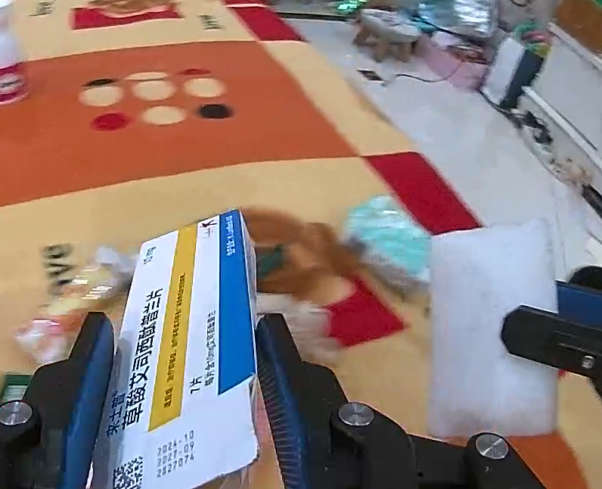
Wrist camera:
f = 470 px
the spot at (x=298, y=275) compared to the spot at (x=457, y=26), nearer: The spot at (x=298, y=275).
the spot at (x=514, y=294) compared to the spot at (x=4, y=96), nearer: The spot at (x=514, y=294).
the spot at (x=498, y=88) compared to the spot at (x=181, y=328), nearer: The spot at (x=181, y=328).
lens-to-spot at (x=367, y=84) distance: 1686 mm.
